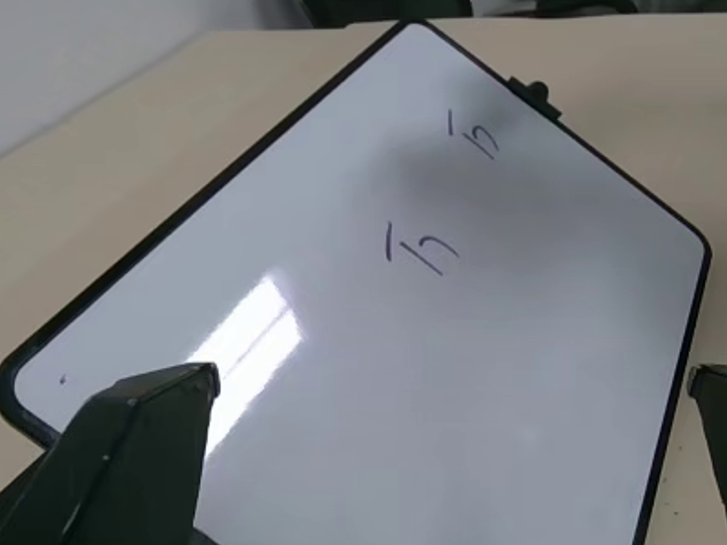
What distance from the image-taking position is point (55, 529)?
60 millimetres

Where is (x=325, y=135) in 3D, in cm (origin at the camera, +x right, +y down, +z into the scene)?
(-1.5, -5.5, 29.6)

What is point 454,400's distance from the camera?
24.5 centimetres

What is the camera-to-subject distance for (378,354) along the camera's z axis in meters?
0.244

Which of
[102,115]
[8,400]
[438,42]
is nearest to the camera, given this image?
[8,400]

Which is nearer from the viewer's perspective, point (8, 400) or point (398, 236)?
point (8, 400)

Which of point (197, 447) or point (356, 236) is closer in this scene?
point (197, 447)

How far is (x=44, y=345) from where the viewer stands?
0.202 metres

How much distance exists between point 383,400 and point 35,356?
0.342 ft

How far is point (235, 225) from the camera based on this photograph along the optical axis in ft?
0.827

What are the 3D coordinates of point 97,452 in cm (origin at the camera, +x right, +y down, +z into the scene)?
(-2.5, 1.7, 6.8)

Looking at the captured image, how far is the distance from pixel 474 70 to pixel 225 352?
21.9 centimetres

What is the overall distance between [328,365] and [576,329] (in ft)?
0.373

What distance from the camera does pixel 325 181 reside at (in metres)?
0.281

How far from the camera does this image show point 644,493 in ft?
0.838

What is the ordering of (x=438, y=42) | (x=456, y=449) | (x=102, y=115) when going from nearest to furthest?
(x=456, y=449), (x=438, y=42), (x=102, y=115)

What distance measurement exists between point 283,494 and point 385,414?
0.149ft

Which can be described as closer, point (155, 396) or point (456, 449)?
point (155, 396)

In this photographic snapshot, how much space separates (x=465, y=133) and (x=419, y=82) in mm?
33

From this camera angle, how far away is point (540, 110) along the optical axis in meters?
0.373

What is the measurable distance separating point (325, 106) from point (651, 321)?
0.169 metres

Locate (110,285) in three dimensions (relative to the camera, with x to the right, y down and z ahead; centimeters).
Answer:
(-7.6, 0.4, 22.0)

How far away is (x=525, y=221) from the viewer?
316 mm
